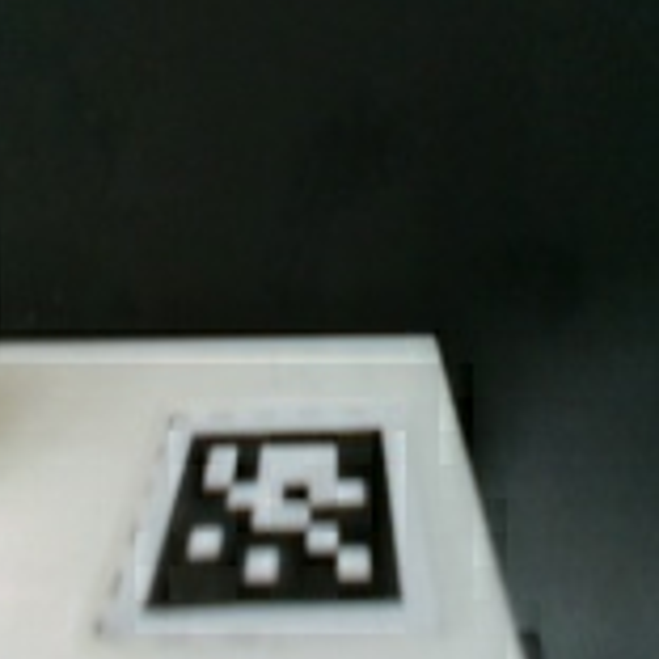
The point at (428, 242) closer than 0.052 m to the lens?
No
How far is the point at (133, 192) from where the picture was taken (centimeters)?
9.0
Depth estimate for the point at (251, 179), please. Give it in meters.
0.090
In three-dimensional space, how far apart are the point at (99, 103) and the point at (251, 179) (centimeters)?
2.1
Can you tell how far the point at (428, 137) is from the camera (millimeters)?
88
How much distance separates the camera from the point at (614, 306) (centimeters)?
9.1
